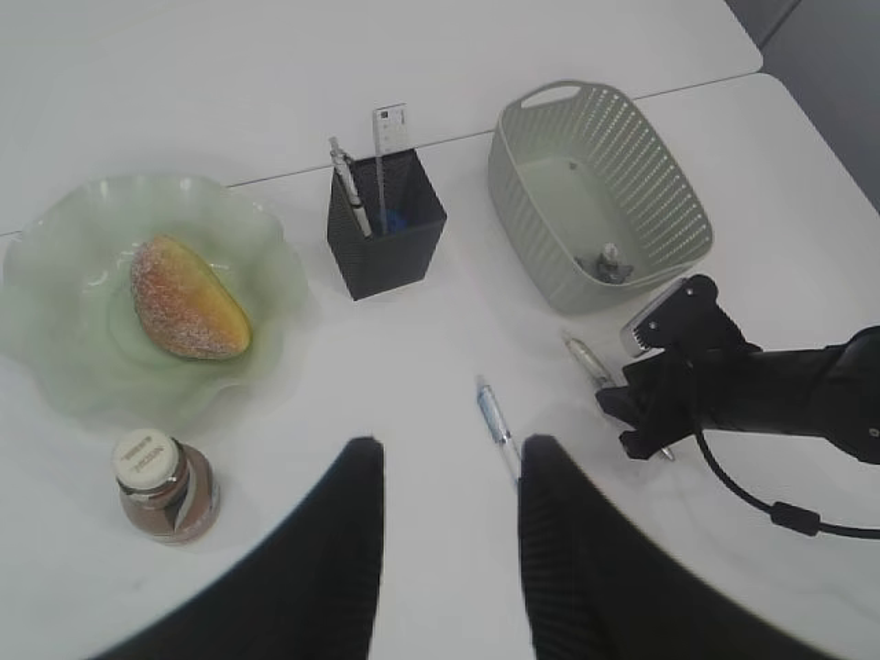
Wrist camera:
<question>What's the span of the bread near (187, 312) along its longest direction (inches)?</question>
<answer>4.3 in end to end.</answer>
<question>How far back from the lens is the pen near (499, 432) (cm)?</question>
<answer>Looks like 58.6 cm.</answer>
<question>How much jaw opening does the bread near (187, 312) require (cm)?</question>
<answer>The bread near (187, 312): about 6.8 cm.</answer>
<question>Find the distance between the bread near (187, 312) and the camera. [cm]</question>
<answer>The camera is 51.6 cm from the bread near (187, 312).</answer>
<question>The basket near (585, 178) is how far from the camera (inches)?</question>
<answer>29.3 in, roughly.</answer>
